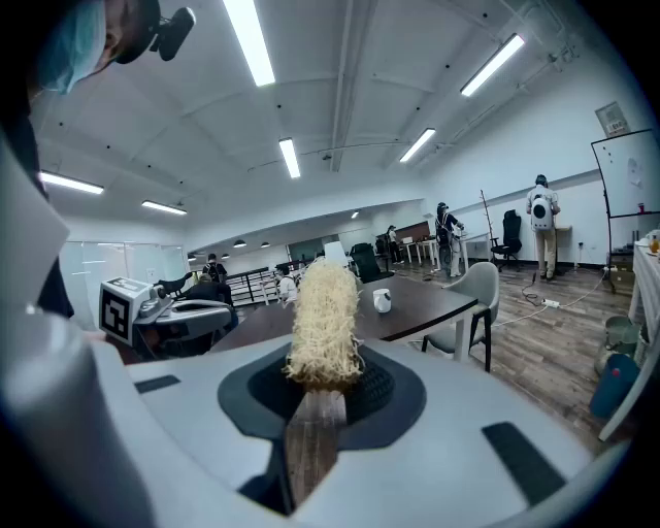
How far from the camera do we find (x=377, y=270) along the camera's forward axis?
10.110ft

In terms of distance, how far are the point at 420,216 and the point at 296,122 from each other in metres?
5.064

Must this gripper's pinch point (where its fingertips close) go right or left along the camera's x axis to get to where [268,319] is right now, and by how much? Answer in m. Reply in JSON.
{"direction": "left", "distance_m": 0.370}

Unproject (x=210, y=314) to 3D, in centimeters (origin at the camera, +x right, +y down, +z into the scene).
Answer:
(-15.8, 7.3, 17.3)

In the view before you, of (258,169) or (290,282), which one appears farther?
(258,169)

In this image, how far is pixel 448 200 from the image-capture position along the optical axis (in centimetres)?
363.7

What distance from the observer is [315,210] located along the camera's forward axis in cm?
438.9

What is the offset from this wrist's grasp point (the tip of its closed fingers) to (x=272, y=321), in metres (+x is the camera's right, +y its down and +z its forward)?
(-0.326, 0.312, 0.756)

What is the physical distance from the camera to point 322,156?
3.670 m

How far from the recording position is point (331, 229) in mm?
5376

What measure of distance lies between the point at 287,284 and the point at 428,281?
3.049m

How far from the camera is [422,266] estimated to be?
4562mm

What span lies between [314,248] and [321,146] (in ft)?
10.049

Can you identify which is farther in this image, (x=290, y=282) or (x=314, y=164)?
(x=314, y=164)

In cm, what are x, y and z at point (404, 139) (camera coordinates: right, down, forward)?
(189.7, -300.0, 307.2)

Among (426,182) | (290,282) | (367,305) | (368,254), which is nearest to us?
(367,305)

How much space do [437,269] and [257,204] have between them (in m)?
5.497

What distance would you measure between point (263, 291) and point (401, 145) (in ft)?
16.267

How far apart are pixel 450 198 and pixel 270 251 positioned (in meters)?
5.824

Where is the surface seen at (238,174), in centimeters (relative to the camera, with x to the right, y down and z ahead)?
(-246.0, -233.8, 360.2)

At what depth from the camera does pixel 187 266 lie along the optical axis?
4.101m

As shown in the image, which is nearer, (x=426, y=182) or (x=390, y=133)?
(x=390, y=133)

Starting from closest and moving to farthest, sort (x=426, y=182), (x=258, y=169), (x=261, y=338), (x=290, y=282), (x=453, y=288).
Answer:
1. (x=261, y=338)
2. (x=453, y=288)
3. (x=290, y=282)
4. (x=258, y=169)
5. (x=426, y=182)

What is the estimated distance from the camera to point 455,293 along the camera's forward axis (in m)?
0.620

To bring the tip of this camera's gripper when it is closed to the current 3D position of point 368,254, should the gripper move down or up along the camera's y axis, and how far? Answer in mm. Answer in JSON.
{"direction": "up", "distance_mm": 176}

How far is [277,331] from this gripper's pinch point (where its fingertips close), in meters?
0.719

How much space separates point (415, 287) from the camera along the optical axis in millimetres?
885
